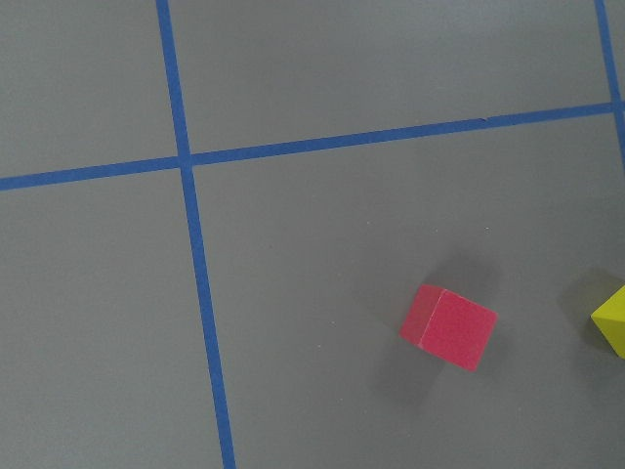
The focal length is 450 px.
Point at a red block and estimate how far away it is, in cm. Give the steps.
Pixel: (445, 324)
Edge pixels: (410, 308), (486, 343)
Apparent span = √((486 - 410)² + (343 - 308)²) = 84 px
Actual span ≈ 6.6 cm
Distance from the camera = focal length × actual span / apparent span = 450 × 6.6 / 84 = 35.4 cm
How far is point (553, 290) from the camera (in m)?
0.41
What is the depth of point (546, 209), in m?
0.41
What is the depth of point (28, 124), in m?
0.37
